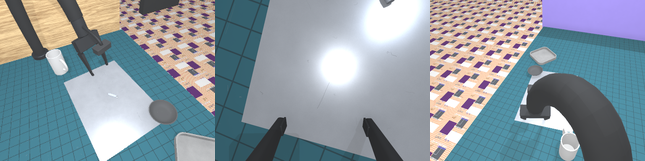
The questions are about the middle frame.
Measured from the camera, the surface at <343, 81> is 0.14 meters away.
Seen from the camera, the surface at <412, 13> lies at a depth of 0.14 meters.
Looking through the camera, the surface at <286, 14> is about 0.15 meters away.
